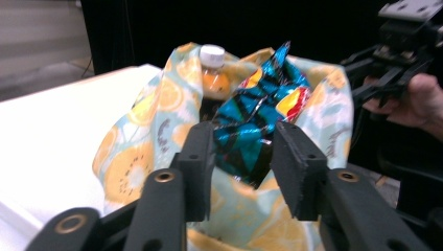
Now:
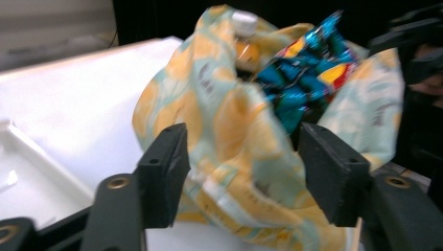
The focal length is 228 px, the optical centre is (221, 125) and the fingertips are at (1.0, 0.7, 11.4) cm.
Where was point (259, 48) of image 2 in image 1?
[228, 76]
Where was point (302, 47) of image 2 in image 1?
[260, 77]
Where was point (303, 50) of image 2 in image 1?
[262, 79]
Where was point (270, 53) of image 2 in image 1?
[238, 80]
